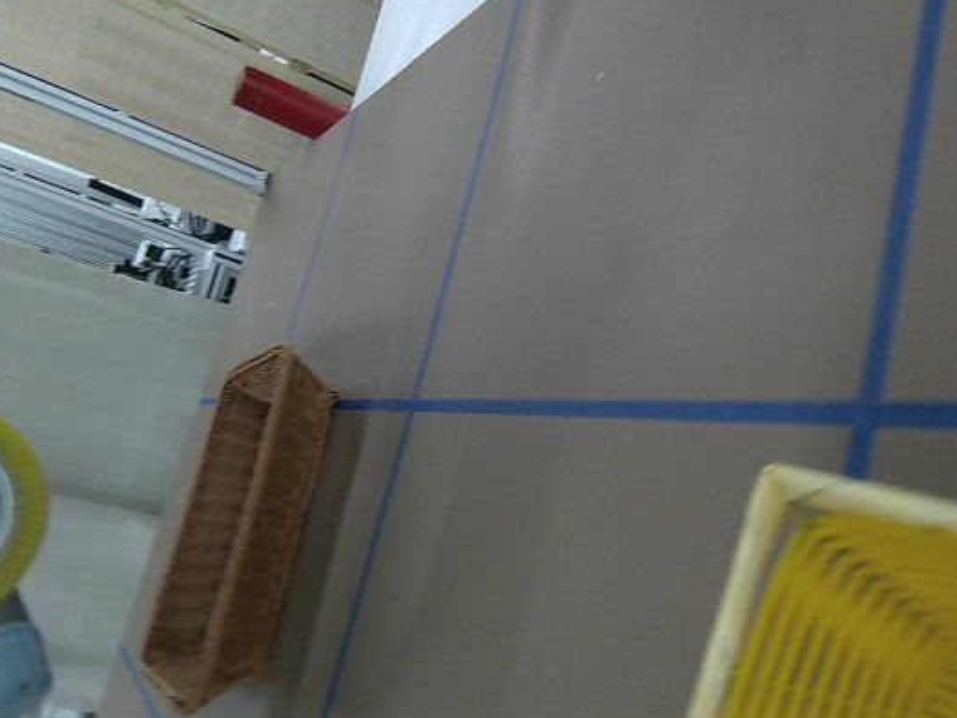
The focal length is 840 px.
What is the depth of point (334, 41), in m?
1.879
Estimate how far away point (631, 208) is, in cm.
49.4
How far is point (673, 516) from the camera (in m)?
0.394
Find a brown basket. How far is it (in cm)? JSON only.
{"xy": [248, 538], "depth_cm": 74.5}
